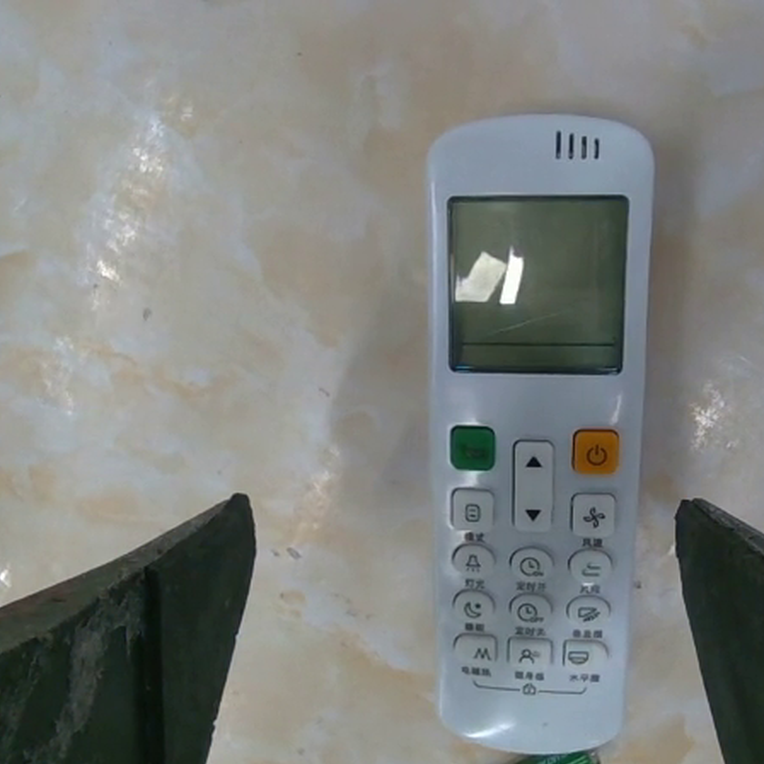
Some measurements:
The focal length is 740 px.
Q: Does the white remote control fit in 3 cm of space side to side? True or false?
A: false
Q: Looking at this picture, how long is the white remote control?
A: about 14.5 cm
